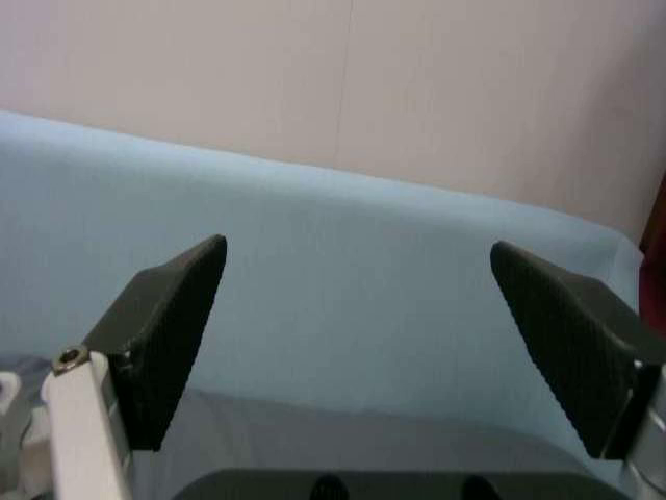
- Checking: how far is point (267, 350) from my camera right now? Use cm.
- 72.1cm
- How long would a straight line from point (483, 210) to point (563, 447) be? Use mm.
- 430mm
